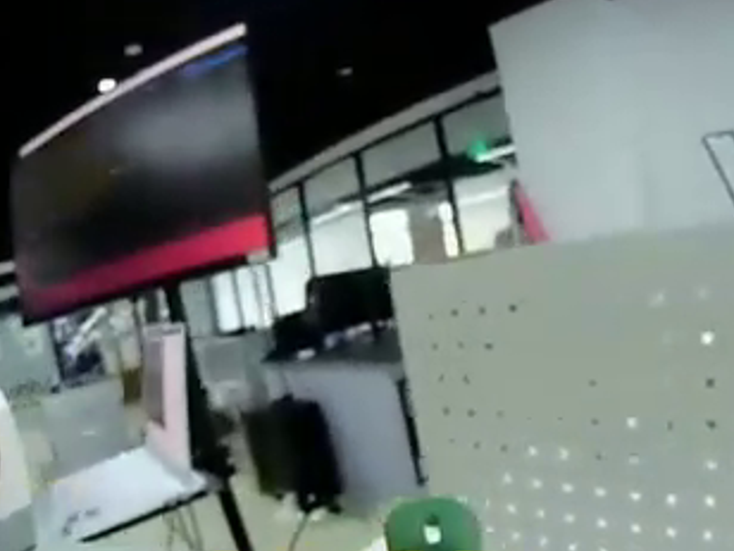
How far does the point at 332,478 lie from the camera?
2565 mm

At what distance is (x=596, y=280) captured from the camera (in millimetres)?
279

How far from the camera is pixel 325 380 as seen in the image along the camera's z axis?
2642mm

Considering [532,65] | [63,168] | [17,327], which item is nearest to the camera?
[63,168]

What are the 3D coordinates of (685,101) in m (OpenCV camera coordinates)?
(1.666, -0.992, 2.222)

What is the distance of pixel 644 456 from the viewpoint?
10.33 inches

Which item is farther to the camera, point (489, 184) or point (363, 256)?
point (363, 256)

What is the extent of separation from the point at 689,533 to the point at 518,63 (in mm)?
3034

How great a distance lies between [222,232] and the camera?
2.196 ft

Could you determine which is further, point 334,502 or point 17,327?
point 17,327

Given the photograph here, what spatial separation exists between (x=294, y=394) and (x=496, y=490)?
2.535 metres

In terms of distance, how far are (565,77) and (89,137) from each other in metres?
2.605

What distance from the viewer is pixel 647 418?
0.854 feet

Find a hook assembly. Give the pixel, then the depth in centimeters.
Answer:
(432, 530), 11.5 centimeters

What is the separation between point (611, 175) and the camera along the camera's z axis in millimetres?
2480

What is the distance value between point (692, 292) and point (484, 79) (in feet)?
12.831

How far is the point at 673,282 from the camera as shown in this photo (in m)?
0.242

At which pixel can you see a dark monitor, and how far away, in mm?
[146,175], 707 mm

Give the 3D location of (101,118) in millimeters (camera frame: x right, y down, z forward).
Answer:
(-451, -268, 737)
